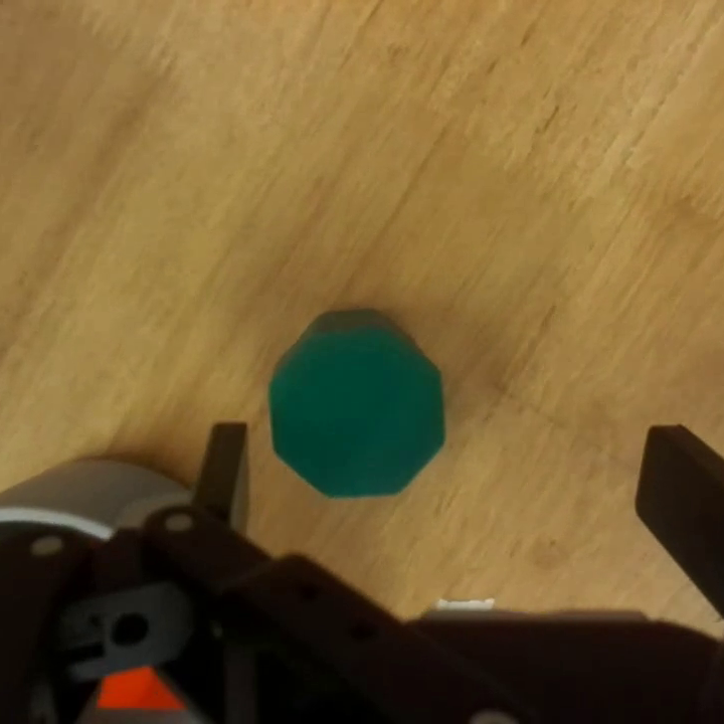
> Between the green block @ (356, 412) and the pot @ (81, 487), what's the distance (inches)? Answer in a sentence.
It comes to 2.6 inches.
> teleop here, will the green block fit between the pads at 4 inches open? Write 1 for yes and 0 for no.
1
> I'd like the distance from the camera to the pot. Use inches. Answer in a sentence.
I'd say 6.7 inches.
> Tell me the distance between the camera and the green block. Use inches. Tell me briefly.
Depth: 6.1 inches.
